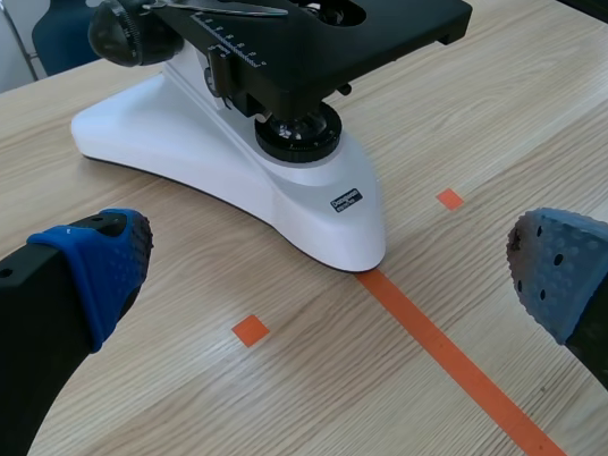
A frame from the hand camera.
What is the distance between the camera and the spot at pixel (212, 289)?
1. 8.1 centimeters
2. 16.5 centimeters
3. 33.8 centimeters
3.
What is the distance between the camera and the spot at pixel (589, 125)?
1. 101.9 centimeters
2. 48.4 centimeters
2.
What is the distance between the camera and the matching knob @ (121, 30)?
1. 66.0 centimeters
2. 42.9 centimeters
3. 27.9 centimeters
3.
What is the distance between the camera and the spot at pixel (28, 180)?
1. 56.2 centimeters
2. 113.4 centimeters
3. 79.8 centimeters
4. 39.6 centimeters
4.
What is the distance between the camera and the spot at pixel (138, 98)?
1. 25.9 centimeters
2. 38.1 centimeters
2.
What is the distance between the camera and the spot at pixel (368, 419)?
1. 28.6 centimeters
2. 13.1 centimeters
1.
